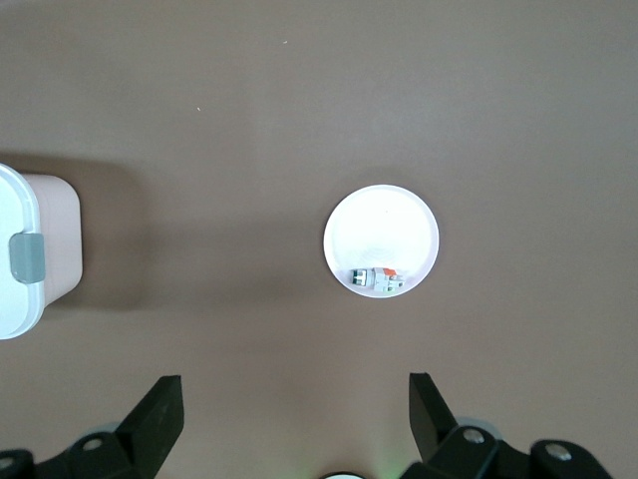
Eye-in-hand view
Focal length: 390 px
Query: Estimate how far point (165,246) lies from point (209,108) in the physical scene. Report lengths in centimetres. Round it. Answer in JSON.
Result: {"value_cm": 24}
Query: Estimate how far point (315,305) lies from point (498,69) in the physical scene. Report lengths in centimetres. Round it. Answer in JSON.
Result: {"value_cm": 47}
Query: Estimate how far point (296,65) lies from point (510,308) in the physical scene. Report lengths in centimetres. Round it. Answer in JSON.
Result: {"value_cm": 53}
